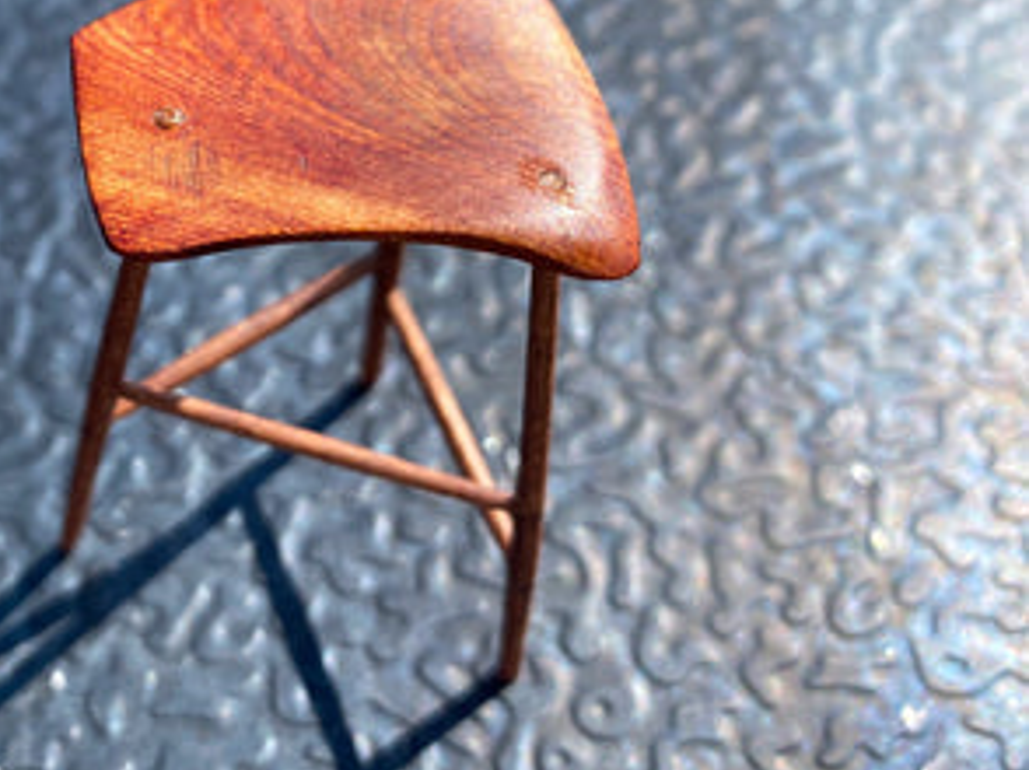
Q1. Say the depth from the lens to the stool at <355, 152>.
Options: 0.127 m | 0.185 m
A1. 0.185 m

